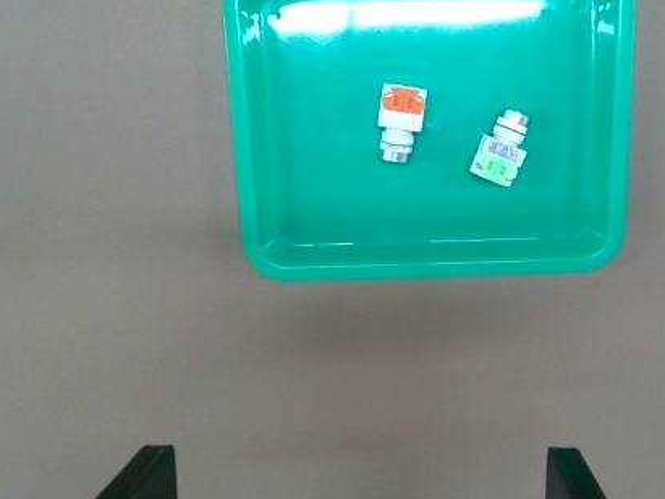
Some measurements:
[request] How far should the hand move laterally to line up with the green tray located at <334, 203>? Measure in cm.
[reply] left 5.2 cm
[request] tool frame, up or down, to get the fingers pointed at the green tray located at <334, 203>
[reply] up
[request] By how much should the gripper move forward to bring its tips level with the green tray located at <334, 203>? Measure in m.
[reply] 0.405 m
